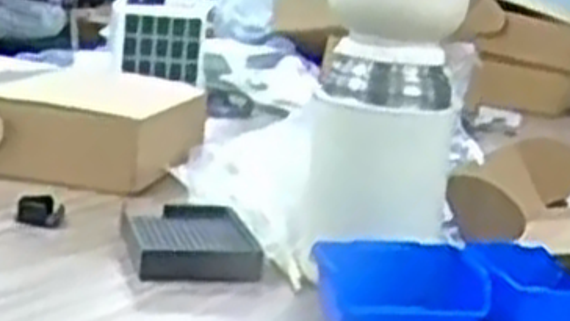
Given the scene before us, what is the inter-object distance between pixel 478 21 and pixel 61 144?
1.22m

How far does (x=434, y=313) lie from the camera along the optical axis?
0.81 metres

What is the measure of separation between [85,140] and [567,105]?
1.35 metres

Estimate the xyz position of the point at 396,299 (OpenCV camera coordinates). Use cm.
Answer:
(7.7, 9.6, 82.3)

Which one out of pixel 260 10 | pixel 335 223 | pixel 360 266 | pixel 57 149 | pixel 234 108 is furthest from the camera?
pixel 260 10

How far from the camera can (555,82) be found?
2250 millimetres

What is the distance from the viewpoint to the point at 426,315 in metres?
0.81

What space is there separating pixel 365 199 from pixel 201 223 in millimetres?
171

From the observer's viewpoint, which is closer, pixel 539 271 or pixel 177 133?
pixel 539 271

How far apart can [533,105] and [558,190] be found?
3.916 feet

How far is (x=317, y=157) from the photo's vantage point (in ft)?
3.05

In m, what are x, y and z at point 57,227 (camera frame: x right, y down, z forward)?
(-0.191, 0.056, 1.032)

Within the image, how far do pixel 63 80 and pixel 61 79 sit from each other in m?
0.01

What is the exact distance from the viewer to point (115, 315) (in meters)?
0.83

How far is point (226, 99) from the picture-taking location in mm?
1810

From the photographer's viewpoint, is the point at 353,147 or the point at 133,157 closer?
the point at 353,147

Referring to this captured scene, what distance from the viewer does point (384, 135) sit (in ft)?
2.95

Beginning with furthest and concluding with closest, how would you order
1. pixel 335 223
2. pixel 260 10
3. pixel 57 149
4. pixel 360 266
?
pixel 260 10, pixel 57 149, pixel 335 223, pixel 360 266

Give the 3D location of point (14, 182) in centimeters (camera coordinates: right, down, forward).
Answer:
(-25.6, 2.0, 116.7)

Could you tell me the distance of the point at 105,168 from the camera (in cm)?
117.9

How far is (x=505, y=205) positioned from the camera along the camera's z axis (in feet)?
3.08

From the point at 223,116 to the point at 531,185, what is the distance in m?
0.70
